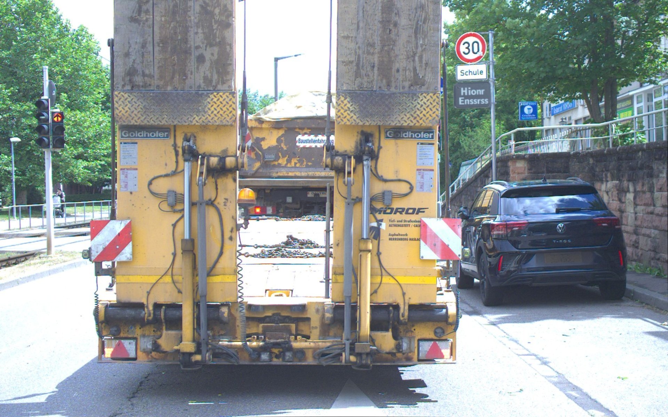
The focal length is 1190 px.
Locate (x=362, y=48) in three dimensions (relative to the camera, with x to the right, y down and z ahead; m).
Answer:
(0.21, -1.06, 8.14)

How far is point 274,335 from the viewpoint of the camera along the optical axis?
8563 mm

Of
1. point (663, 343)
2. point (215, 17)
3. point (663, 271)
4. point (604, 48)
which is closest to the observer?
point (215, 17)

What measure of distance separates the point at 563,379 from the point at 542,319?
13.9 ft

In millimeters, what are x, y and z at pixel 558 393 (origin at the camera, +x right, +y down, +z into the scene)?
(1682, 1395, 8850)

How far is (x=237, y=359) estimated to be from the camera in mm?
8098

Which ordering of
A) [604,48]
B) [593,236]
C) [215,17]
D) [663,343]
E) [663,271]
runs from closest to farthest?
1. [215,17]
2. [663,343]
3. [593,236]
4. [663,271]
5. [604,48]

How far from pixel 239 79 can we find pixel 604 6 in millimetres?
17125

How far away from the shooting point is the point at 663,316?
43.8ft

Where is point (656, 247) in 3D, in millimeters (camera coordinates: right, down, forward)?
(4650, 612, 17072)

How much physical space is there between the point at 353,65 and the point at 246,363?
7.18 ft

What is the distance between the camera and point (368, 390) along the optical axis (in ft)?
29.1

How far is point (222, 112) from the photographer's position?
318 inches

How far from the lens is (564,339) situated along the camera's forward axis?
468 inches

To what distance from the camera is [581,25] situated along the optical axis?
24.6 m

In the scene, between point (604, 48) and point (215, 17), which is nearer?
point (215, 17)

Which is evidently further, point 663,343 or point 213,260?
point 663,343

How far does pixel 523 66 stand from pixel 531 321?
12001mm

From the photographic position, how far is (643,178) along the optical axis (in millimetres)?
17736

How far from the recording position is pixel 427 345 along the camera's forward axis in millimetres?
8426

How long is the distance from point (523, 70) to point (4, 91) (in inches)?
1750

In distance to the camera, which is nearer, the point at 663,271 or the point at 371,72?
the point at 371,72

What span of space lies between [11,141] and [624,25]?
45691 millimetres
